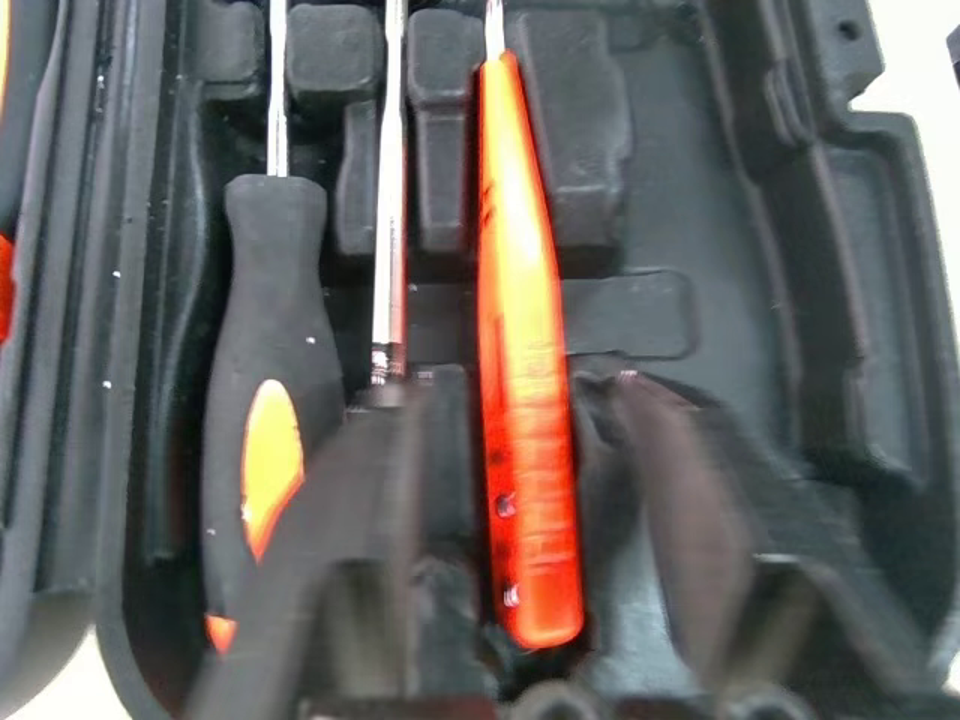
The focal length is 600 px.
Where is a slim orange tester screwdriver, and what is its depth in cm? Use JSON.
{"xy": [516, 377], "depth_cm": 9.8}
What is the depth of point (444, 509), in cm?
10.0
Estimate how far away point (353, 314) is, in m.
0.11
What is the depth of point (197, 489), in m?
0.10
